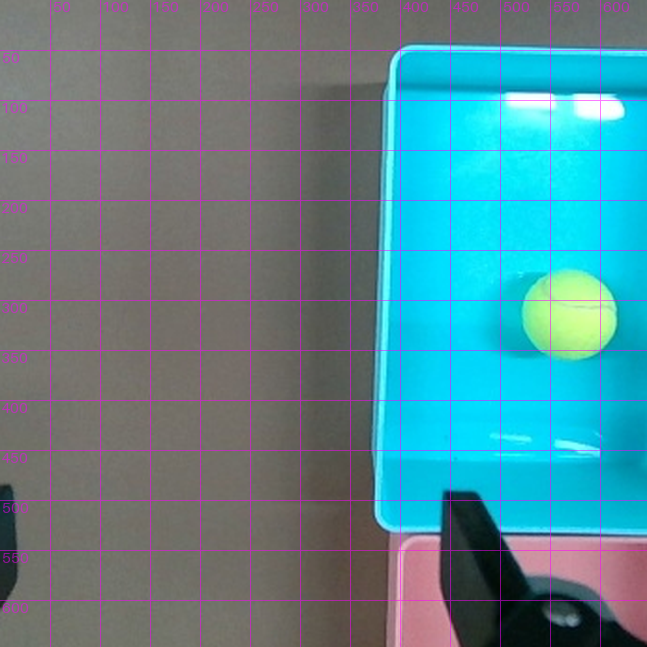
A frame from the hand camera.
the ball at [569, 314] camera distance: 51.3 cm.
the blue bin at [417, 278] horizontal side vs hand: Right.
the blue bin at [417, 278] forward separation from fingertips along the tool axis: 40.8 cm.
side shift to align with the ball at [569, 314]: Right: 21.8 cm.
